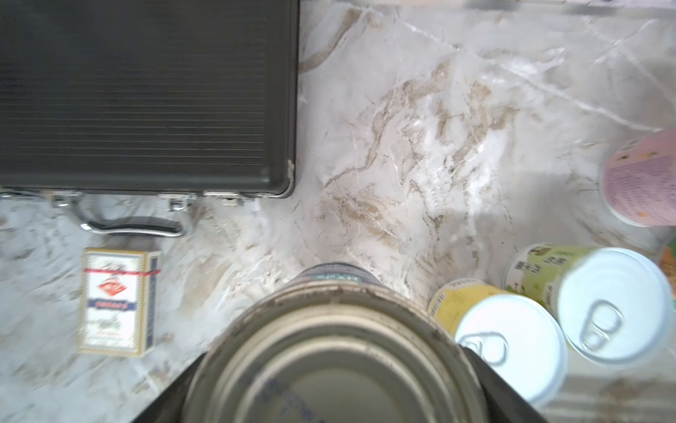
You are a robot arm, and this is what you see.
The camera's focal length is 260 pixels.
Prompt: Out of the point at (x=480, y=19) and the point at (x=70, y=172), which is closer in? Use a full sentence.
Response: Between the point at (x=480, y=19) and the point at (x=70, y=172), the one more in the foreground is the point at (x=70, y=172).

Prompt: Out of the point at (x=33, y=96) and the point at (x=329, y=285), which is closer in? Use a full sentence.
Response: Between the point at (x=33, y=96) and the point at (x=329, y=285), the one more in the foreground is the point at (x=329, y=285).

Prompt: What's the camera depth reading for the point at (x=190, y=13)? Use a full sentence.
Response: The distance between the lens and the point at (x=190, y=13) is 19.2 cm.

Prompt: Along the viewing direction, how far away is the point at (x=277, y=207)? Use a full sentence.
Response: The depth of the point at (x=277, y=207) is 24.6 cm.

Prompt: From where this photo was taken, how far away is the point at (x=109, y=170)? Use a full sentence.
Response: Relative to the camera, the point at (x=109, y=170) sits at a depth of 18.9 cm.

